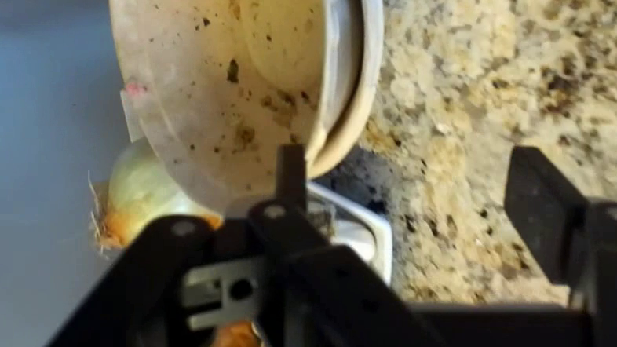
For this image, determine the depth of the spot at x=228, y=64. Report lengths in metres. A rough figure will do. It's roughly 0.36 m from the lens.
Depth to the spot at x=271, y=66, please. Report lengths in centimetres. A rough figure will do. Maybe 35 cm.
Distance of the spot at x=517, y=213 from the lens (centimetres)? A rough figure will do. It's roughly 16 cm from the lens.
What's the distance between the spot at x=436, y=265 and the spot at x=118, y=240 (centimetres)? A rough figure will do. Straight line: 22 cm.
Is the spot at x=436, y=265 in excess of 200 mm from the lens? Yes
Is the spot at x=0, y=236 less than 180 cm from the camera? Yes
